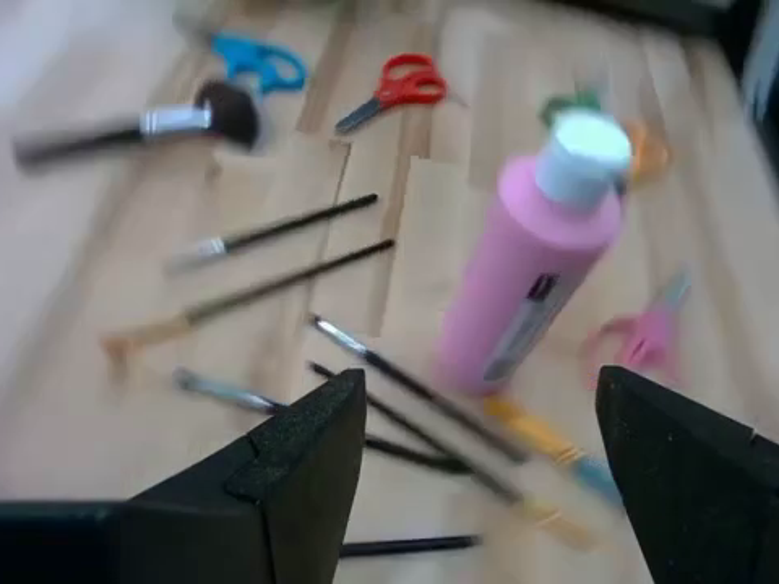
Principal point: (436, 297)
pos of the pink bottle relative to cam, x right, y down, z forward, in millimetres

[42, -30, 186]

